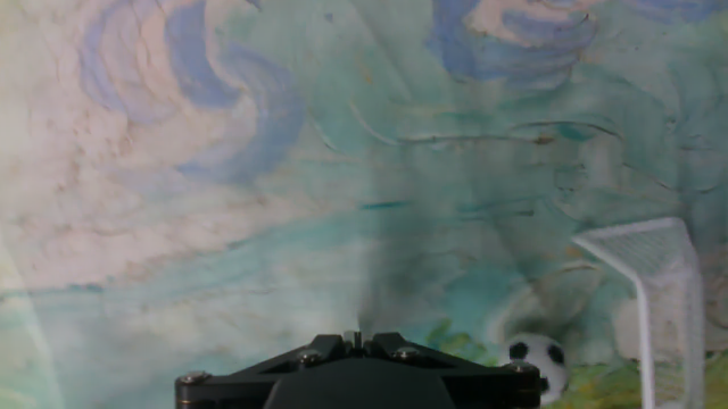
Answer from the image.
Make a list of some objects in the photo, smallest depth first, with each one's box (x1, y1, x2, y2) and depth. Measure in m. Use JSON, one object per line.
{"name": "white toy soccer goal", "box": [573, 218, 705, 409], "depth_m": 0.222}
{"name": "black and white soccer ball", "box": [499, 333, 569, 406], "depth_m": 0.243}

